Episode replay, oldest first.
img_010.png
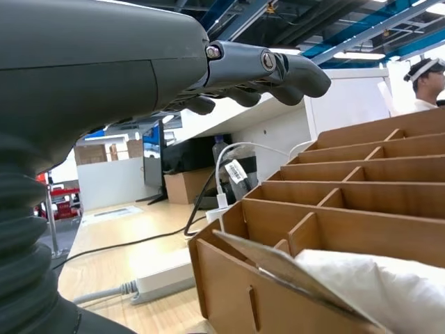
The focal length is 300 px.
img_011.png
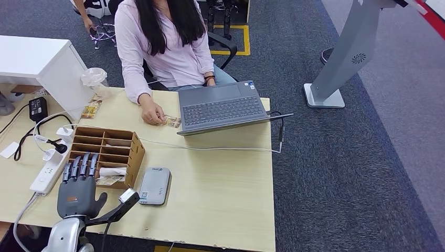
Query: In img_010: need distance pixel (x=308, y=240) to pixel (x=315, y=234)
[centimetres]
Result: 0.6
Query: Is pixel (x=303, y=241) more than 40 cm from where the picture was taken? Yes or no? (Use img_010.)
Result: no
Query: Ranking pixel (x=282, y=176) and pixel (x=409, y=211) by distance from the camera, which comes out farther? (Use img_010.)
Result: pixel (x=282, y=176)
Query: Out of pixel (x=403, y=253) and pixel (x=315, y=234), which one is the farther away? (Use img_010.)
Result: pixel (x=315, y=234)
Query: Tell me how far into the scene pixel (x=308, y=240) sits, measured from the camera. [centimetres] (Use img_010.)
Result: 17.1
